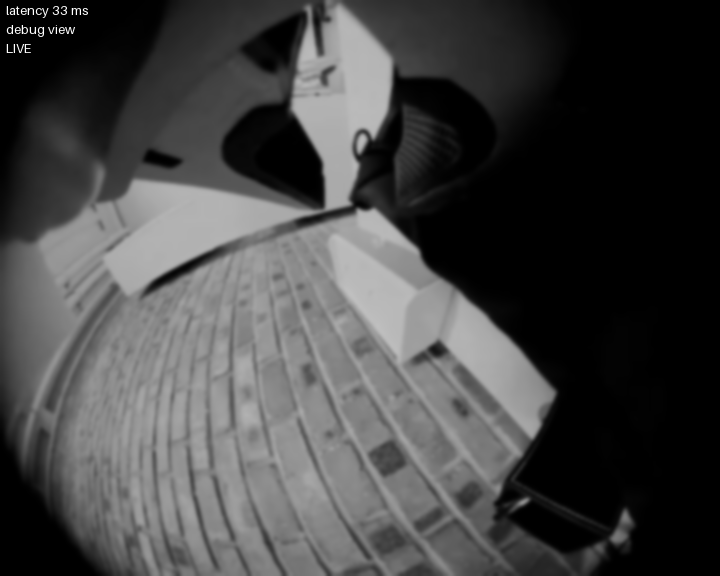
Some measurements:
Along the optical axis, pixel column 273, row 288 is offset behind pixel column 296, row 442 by 30 centimeters.
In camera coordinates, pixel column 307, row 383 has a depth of 27 centimeters.
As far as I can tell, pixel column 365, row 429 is 20 centimeters from the camera.
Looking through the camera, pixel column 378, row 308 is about 26 centimeters away.
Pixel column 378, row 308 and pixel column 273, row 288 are 37 centimeters apart.
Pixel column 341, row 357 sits 30 centimeters from the camera.
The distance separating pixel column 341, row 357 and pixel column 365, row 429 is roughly 13 centimeters.
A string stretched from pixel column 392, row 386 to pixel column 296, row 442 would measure 17 centimeters.
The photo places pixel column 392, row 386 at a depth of 25 centimeters.
